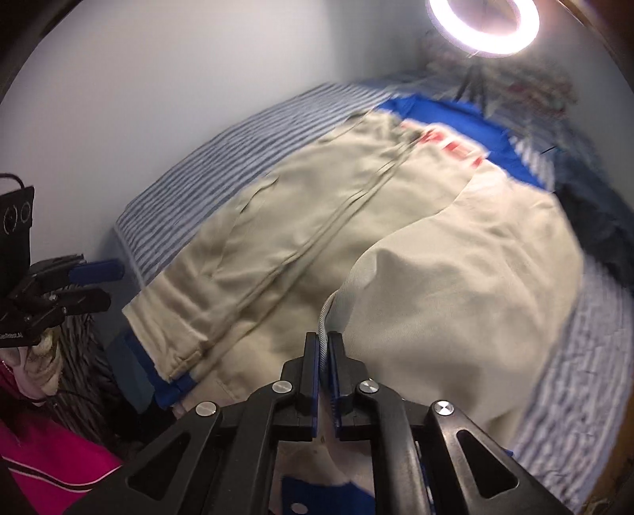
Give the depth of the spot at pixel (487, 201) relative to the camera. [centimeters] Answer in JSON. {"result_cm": 23.1}
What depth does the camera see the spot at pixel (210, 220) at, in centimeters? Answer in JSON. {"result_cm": 27.6}
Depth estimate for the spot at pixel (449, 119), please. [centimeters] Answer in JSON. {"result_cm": 36.3}
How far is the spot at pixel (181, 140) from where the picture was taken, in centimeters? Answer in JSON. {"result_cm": 45.0}
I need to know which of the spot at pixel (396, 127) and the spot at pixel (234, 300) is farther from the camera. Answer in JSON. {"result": "spot at pixel (396, 127)"}
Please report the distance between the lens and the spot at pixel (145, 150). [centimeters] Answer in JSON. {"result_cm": 39.6}
